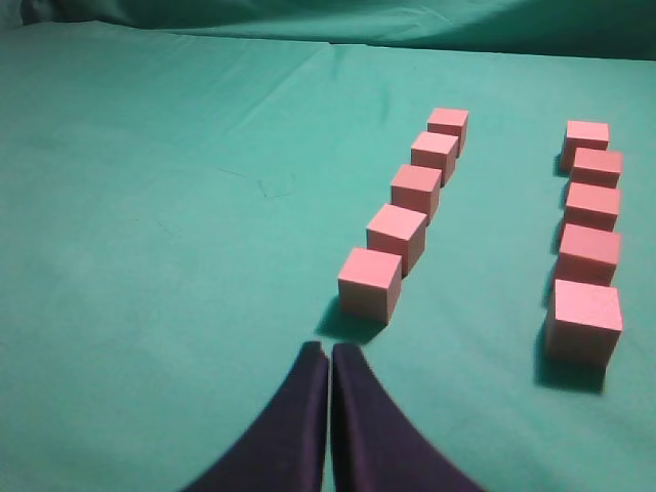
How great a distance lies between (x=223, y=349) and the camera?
10.96 inches

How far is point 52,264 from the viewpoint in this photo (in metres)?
0.346

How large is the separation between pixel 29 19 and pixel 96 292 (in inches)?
31.80

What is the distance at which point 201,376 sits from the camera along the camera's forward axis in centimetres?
26.5

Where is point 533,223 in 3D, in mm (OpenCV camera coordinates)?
(136, -2, 340)

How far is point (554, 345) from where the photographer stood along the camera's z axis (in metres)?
0.252

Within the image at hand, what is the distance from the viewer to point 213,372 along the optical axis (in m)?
0.267

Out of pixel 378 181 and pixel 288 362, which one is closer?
pixel 288 362

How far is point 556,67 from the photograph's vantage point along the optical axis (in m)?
0.543

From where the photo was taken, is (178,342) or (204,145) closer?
(178,342)

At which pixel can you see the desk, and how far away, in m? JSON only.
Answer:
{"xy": [153, 255], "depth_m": 0.345}

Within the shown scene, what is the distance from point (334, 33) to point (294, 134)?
274 millimetres

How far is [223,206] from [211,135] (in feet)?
0.421

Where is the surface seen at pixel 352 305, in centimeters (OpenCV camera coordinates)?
(1.2, 4.5, 28.7)

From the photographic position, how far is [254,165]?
0.433m

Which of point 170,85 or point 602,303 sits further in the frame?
point 170,85

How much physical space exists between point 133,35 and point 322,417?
82.9 cm

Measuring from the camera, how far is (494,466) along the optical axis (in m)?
0.217
